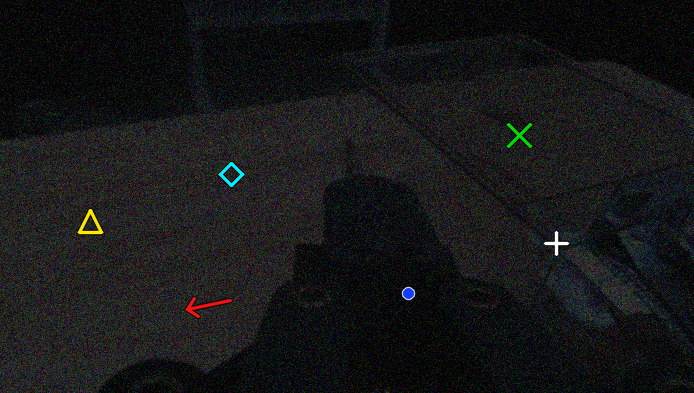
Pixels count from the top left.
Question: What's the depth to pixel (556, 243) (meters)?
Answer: 0.190

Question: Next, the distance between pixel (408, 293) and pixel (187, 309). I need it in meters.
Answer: 0.227

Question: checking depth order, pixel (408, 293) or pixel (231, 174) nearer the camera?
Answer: pixel (408, 293)

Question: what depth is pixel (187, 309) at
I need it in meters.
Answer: 0.280

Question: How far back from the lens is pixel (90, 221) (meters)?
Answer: 0.328

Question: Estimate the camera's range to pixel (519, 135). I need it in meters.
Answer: 0.393

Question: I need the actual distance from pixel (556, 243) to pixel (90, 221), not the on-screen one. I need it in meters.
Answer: 0.289

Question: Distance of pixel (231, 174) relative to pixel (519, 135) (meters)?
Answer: 0.229

